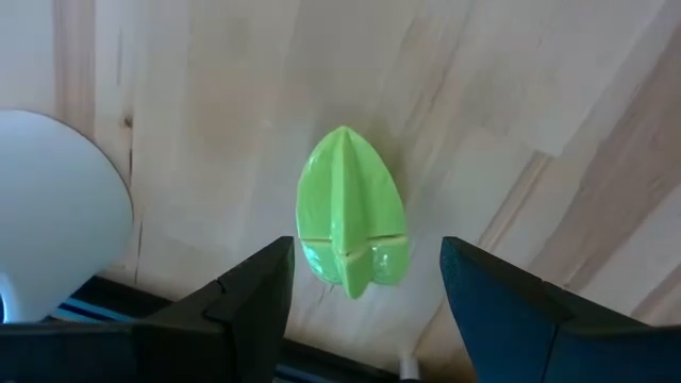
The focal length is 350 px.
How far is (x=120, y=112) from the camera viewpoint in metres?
0.175

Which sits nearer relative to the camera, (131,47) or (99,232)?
(131,47)

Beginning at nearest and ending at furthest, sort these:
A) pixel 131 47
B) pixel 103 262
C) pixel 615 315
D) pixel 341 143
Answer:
1. pixel 615 315
2. pixel 341 143
3. pixel 131 47
4. pixel 103 262

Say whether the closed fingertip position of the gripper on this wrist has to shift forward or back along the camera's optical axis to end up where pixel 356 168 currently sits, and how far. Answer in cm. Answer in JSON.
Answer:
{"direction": "forward", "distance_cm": 3.3}

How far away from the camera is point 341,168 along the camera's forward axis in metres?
0.140

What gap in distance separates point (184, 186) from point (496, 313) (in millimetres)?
173

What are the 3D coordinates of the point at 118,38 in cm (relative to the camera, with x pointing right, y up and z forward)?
(-10.4, 7.2, 15.8)

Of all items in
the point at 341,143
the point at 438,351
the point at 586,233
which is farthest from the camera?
the point at 438,351

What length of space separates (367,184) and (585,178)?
112 millimetres

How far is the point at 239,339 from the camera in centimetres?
6.3

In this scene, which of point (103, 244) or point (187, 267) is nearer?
point (103, 244)

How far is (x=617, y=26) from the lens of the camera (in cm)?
13.6

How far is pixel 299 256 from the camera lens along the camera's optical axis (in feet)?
0.680

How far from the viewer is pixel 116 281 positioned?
235 mm

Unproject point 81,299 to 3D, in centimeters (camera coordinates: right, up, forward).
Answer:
(-17.6, -7.1, 22.9)

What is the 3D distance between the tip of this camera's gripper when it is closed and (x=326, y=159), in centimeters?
5.1

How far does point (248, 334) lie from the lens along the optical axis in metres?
0.067

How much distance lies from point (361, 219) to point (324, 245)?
2.2cm

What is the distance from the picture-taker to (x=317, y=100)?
6.41 inches

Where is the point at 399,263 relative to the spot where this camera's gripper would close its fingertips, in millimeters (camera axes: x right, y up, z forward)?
(16, -12, 48)

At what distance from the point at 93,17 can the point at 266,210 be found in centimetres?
12.0

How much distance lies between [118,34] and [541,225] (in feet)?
0.752

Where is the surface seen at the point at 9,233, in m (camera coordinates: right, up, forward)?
(-0.139, -0.016, 0.142)

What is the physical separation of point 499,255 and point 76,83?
0.241 meters

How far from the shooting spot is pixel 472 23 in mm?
141

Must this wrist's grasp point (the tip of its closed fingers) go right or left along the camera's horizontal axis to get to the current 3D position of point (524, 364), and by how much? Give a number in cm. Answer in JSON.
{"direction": "right", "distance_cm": 2.6}

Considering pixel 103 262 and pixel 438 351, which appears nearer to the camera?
pixel 103 262
